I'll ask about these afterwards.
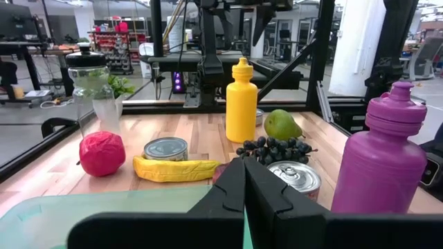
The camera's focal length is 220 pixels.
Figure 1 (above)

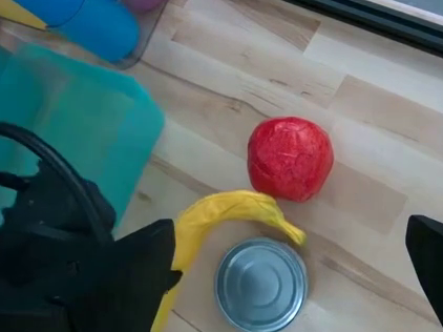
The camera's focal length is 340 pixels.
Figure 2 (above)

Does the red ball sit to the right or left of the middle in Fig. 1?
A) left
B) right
A
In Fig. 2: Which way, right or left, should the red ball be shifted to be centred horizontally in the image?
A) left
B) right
A
